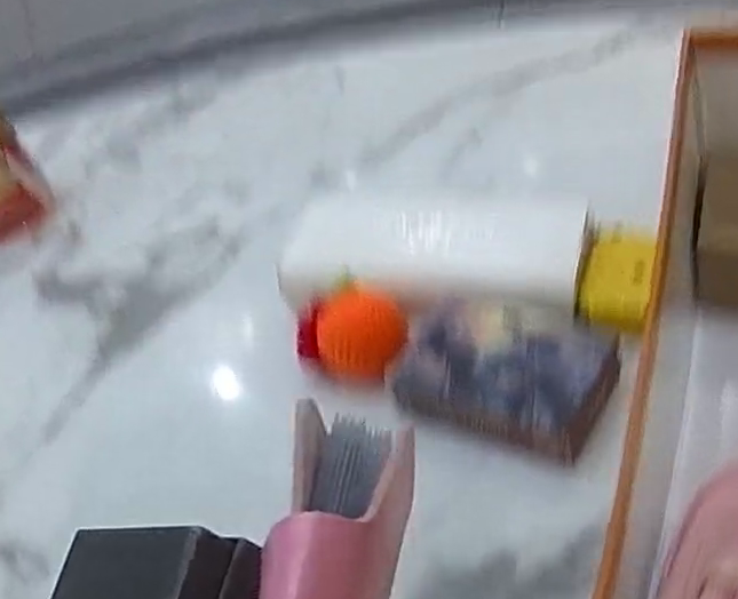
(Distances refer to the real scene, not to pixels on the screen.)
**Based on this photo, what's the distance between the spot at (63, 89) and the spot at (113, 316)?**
Approximately 164.8 centimetres.

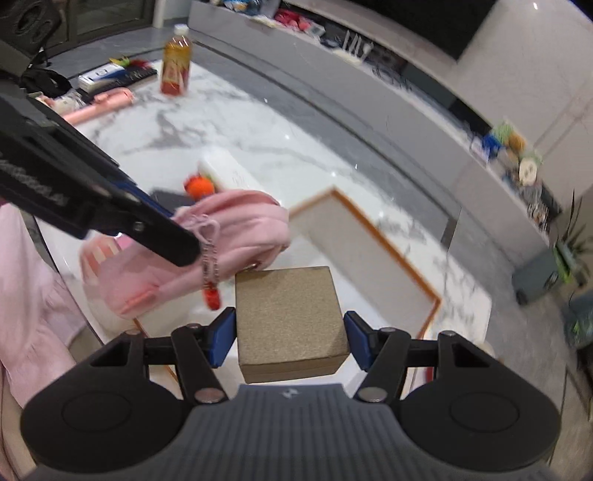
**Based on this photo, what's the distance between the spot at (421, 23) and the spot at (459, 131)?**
Approximately 72.4 centimetres.

